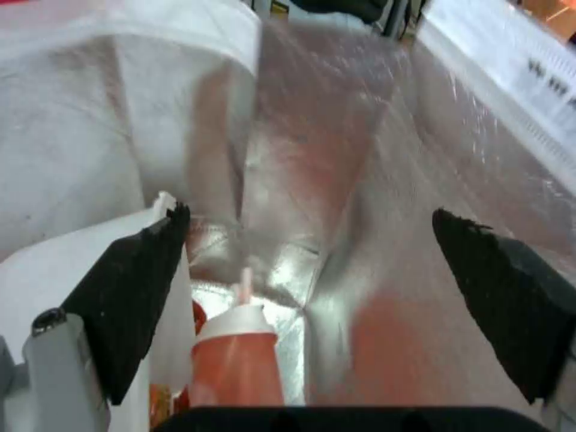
From the viewpoint of this photo, the point at column 514, row 344 is 8.5 cm away.
From the viewpoint of this photo, the point at column 464, row 249 is 10.5 cm away.
From the viewpoint of this photo, the point at column 462, row 249 is 10.6 cm away.
The actual distance between the point at column 514, row 344 and the point at column 462, row 249 is close to 2.9 cm.
